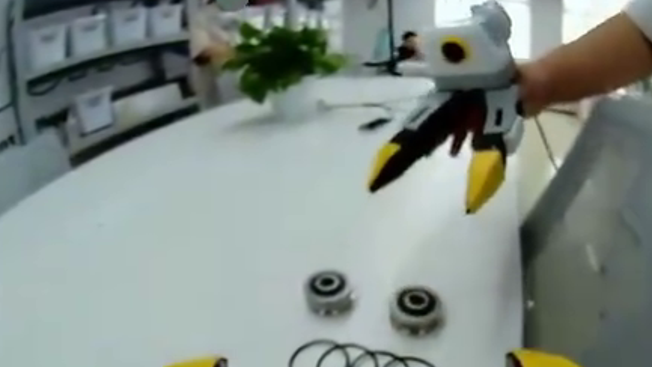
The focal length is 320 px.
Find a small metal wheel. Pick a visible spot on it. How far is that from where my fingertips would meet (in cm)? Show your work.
Where the fingertips would meet: at (371, 361), depth ≈ 11.6 cm
Small metal wheel: at (330, 297), depth ≈ 25.2 cm
Ahead = object depth - fingertip depth = 25.2 - 11.6 = 13.6 cm
Right of the fingertips ≈ -3.0 cm
Down from the fingertips ≈ 1.1 cm
Distance = √(ahead² + right² + down²) = √(13.6² + (-3.0)² + 1.1²) = 14.0 cm
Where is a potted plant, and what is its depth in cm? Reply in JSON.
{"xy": [280, 59], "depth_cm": 78.5}
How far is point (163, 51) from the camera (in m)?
2.159
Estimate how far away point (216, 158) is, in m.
0.636
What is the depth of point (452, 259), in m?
0.313
